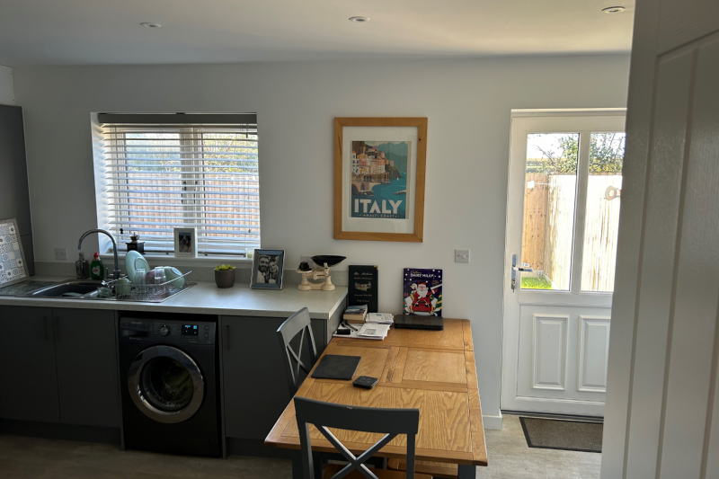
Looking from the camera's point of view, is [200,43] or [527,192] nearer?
[200,43]

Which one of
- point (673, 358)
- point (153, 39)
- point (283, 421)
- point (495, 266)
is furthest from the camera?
point (495, 266)

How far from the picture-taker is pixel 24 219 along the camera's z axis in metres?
3.58

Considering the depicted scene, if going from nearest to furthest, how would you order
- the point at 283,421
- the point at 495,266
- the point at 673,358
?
1. the point at 673,358
2. the point at 283,421
3. the point at 495,266

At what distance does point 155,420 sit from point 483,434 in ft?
6.63

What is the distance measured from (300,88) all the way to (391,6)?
50.1 inches

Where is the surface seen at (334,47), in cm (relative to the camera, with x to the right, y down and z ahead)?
(-14, -109, 283)

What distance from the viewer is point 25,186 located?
11.8 feet

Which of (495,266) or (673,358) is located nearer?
(673,358)

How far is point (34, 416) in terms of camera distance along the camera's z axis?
3.11 metres

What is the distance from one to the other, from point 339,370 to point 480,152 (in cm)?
166

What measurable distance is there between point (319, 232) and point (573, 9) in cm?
196

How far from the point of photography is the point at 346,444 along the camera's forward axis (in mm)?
1754

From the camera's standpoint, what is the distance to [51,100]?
139 inches

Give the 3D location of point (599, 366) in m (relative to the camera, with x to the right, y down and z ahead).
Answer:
(1.63, 0.86, 3.39)

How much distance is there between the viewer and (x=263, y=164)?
11.1ft

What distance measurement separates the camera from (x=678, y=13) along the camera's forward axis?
2.51 feet

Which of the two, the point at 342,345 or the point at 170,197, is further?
the point at 170,197

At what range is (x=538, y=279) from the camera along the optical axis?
3.39m

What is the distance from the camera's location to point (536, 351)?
345cm

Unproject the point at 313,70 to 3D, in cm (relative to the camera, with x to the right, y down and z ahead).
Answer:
(-30, -110, 326)

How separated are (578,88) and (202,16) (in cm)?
218

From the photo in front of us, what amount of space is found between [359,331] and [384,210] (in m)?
0.82
